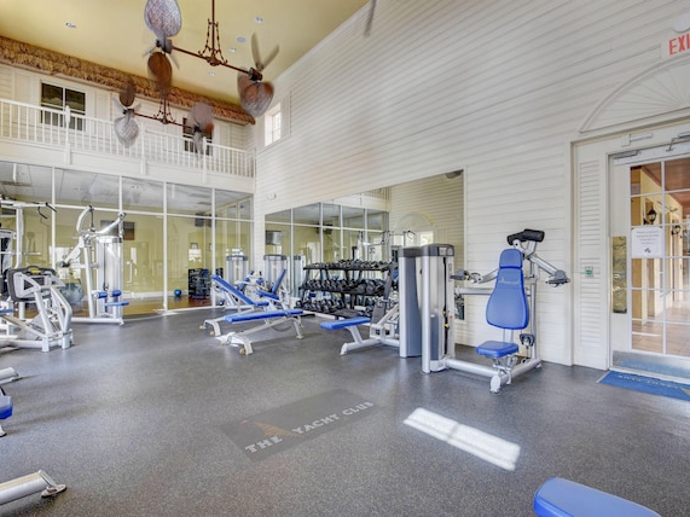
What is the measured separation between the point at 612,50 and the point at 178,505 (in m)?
5.31

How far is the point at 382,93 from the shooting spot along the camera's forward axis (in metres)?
6.33

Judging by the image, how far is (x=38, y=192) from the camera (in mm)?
9204

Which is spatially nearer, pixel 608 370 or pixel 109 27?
pixel 608 370

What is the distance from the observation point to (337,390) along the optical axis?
3225mm

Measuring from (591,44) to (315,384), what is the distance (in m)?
4.61

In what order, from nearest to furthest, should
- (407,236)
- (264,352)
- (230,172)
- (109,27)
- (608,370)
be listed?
(608,370), (264,352), (407,236), (109,27), (230,172)

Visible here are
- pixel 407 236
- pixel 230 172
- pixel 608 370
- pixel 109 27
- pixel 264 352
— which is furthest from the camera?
pixel 230 172

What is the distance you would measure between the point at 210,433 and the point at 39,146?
8.36 meters

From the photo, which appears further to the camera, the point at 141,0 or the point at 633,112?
the point at 141,0

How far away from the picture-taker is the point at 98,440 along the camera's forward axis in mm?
2348

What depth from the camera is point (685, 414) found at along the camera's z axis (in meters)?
2.72

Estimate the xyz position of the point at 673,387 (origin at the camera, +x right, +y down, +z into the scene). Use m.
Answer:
(3.05, 1.19, 3.30)

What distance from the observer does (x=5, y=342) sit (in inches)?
192

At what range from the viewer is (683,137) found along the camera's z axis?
3.37 meters

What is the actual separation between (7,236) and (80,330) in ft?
6.37

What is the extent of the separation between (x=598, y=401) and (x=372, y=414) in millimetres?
1954

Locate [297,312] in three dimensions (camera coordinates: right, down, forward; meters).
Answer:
(-0.72, 0.82, 5.37)

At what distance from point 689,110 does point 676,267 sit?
4.85ft

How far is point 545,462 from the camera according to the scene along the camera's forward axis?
2.08 metres

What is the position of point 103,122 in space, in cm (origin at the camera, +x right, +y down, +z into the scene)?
(-623, -351, 902)

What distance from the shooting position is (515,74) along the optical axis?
442 cm

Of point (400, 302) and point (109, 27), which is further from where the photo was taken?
point (109, 27)
